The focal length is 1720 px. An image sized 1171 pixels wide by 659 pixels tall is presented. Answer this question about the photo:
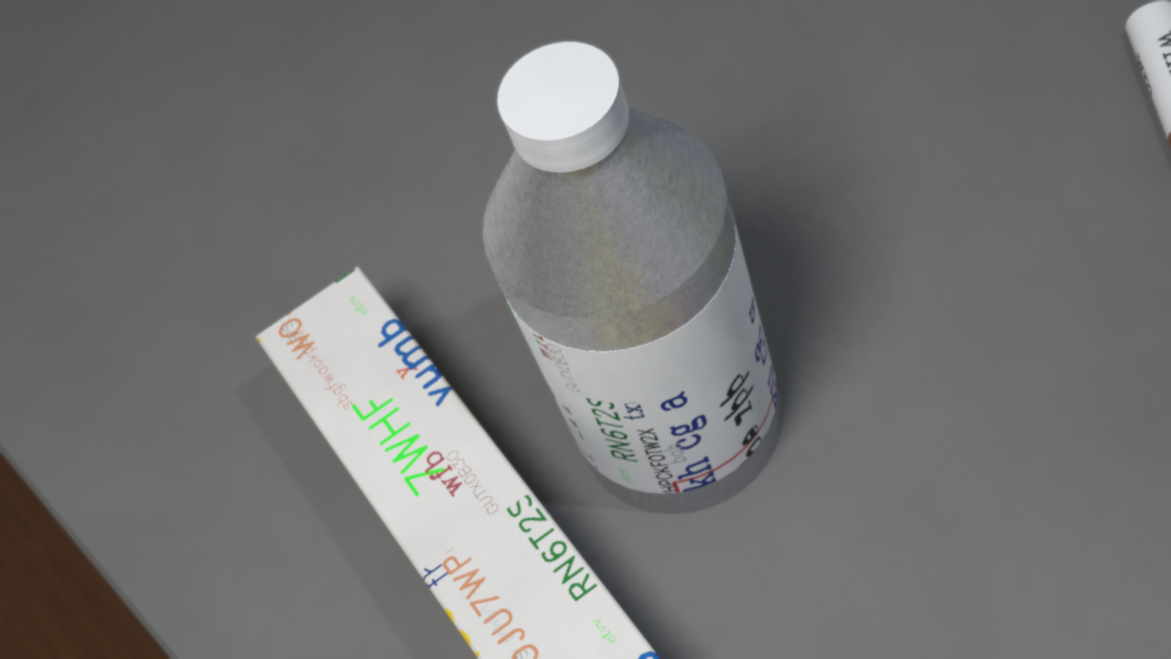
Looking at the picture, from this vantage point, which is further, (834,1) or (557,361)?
(834,1)

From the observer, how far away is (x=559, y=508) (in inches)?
21.58

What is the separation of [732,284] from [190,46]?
32.2 cm

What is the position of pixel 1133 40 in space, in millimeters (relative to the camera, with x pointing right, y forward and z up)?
(185, 579, 97)

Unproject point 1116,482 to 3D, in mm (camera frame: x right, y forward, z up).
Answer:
(158, 511, -46)

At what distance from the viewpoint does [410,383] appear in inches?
20.93

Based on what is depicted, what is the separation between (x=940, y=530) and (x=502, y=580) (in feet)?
0.44

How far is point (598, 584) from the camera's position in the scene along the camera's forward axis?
1.582ft

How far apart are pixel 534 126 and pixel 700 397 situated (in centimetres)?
10.9

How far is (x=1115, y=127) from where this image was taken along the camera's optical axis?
0.58 meters

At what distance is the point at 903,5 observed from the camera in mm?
624

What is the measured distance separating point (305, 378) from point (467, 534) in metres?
0.08

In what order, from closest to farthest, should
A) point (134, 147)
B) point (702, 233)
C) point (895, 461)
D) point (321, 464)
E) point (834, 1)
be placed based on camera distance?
1. point (702, 233)
2. point (895, 461)
3. point (321, 464)
4. point (834, 1)
5. point (134, 147)

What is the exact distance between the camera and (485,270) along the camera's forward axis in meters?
0.60

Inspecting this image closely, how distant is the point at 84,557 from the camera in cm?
152.4

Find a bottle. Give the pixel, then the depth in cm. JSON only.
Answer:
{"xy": [630, 286], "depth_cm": 43.6}

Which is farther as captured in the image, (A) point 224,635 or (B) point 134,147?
(B) point 134,147

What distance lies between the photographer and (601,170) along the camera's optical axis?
42.3 centimetres
